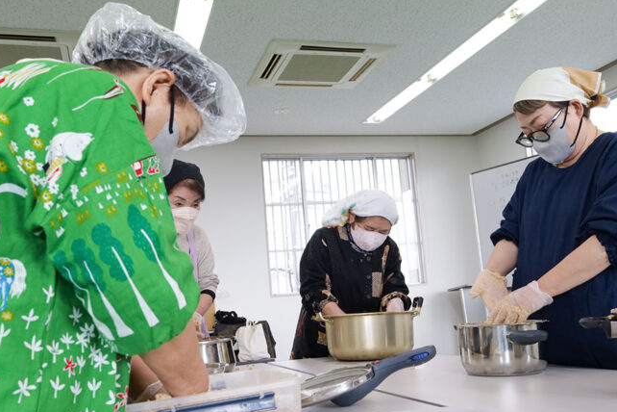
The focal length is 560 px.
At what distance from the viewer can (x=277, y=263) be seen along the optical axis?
6336 millimetres

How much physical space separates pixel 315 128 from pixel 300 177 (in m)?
0.63

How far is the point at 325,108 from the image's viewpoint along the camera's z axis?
218 inches

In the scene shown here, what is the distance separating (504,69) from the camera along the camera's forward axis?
186 inches

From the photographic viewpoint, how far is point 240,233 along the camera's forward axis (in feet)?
20.4

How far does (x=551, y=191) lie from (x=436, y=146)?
5139 mm

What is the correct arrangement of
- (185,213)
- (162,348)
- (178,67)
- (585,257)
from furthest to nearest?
(185,213) → (585,257) → (178,67) → (162,348)

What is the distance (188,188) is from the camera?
8.54 ft

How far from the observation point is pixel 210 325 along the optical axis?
3.08 metres

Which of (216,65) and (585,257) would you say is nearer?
(216,65)

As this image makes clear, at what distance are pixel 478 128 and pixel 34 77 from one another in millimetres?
6440

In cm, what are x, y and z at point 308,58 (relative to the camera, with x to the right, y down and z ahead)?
(1, -111, 431)

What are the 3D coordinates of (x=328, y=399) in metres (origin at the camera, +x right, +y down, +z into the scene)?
(0.04, 0.37, 1.06)

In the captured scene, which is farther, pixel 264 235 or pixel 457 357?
pixel 264 235

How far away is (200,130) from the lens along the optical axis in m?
1.20

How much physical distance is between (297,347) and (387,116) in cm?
373

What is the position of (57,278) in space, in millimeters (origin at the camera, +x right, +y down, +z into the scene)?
(-294, 86, 678)

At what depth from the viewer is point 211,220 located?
6.16 metres

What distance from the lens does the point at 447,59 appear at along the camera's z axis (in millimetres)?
4498

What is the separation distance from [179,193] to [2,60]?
2.27 meters

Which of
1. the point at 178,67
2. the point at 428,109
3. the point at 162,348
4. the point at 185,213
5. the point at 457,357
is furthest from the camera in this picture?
the point at 428,109

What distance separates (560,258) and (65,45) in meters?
3.45

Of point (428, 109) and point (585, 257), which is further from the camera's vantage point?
point (428, 109)
